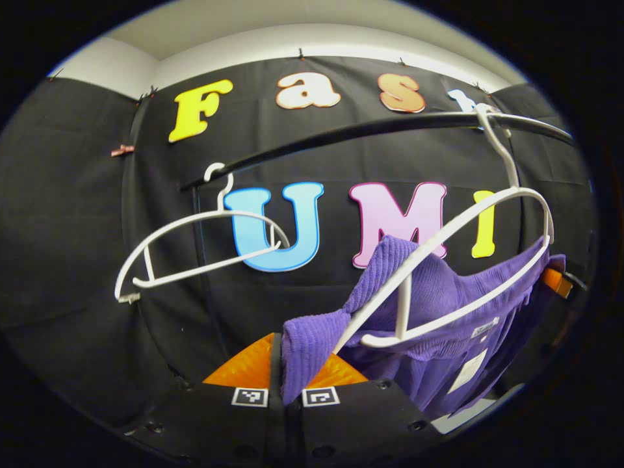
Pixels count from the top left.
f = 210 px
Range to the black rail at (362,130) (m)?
0.167 metres
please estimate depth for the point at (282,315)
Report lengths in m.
0.647 metres
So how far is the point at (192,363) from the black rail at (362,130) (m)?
1.166 metres
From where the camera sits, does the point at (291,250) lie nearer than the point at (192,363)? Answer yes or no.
Yes
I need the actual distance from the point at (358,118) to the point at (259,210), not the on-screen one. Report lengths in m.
0.482 metres
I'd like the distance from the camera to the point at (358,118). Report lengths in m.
0.582 metres
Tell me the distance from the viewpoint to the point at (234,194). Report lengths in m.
0.608 metres
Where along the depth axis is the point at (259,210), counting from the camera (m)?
0.612 metres
